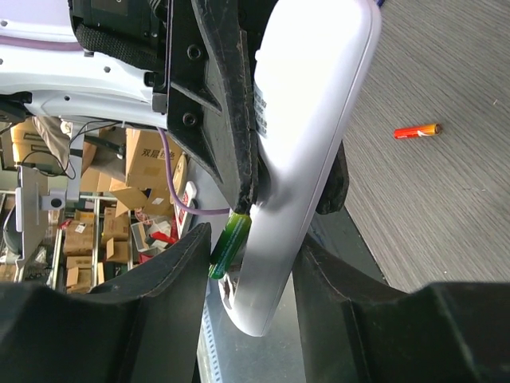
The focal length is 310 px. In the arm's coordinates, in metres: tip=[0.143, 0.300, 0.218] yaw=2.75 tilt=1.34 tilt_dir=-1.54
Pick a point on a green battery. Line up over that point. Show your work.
Green battery: at (234, 234)
Spot straight below the gripper: (472, 242)
Gap right in the image ≈ 0.014 m (measured in the arm's xy plane; from this camera angle, the point appears left of the landing spot)
Gap up in the image ≈ -0.004 m
Image right, in the arm's axes = (cos(yaw), sin(yaw)) = (cos(2.75), sin(2.75)) = (-0.924, 0.382)
Image up, in the arm's axes = (-sin(yaw), cos(yaw)) = (-0.382, -0.924)
Move = gap right * image right + gap up * image up = 0.014 * (-0.924, 0.382) + (-0.004) * (-0.382, -0.924) = (-0.011, 0.009) m
New position = tip + move = (0.143, 0.300) + (-0.011, 0.009) = (0.132, 0.309) m
Length of the move = sqrt((-0.011)^2 + 0.009^2) = 0.014 m
Lined up already (within 0.02 m)? 0.014 < 0.02, so yes
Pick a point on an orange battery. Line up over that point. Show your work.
Orange battery: at (422, 131)
Spot straight below the gripper: (472, 242)
Gap right in the image ≈ -0.024 m
Gap up in the image ≈ 0.102 m
Image right, in the arm's axes = (cos(yaw), sin(yaw)) = (cos(2.75), sin(2.75)) = (-0.924, 0.382)
Image up, in the arm's axes = (-sin(yaw), cos(yaw)) = (-0.382, -0.924)
Move = gap right * image right + gap up * image up = -0.024 * (-0.924, 0.382) + 0.102 * (-0.382, -0.924) = (-0.017, -0.103) m
New position = tip + move = (0.143, 0.300) + (-0.017, -0.103) = (0.126, 0.197) m
Length of the move = sqrt((-0.017)^2 + (-0.103)^2) = 0.104 m
Lined up already (within 0.02 m)? 0.104 >= 0.02, so no
